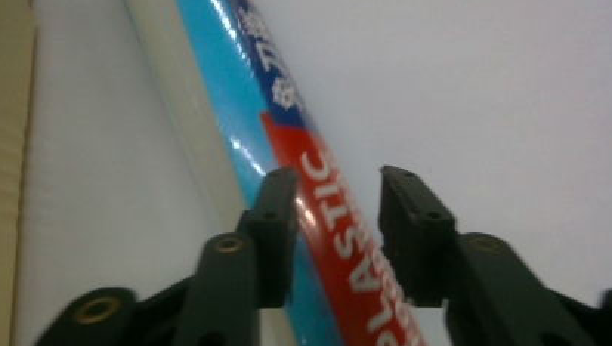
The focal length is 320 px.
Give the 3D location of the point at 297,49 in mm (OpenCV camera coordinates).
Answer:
(-5, -73, 190)

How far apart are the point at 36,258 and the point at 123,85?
0.096 meters

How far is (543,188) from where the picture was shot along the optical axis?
18.9 centimetres

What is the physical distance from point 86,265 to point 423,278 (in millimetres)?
156

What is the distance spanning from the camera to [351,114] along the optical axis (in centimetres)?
18.5

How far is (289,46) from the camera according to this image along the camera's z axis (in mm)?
190

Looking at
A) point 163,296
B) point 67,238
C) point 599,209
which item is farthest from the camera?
point 599,209

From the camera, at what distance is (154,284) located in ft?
0.511

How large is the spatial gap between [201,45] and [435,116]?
135mm

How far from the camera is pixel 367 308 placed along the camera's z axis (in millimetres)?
89

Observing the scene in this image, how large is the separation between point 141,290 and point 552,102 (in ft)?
0.859

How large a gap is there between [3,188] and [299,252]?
0.149 metres

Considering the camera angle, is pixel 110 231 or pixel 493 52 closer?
pixel 110 231

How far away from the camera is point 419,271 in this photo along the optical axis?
7.7cm

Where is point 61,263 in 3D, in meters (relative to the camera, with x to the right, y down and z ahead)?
(-0.117, 0.044, 0.153)

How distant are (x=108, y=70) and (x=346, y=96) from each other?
0.133 m

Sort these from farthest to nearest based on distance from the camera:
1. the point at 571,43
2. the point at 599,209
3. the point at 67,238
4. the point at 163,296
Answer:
the point at 571,43
the point at 599,209
the point at 67,238
the point at 163,296

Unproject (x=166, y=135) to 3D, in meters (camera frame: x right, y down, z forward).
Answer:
(-0.075, -0.020, 0.171)

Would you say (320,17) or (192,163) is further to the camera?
(320,17)

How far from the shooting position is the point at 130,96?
0.570ft

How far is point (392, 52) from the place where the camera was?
0.196 meters

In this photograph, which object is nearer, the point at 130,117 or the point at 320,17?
the point at 130,117

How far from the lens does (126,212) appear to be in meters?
0.161
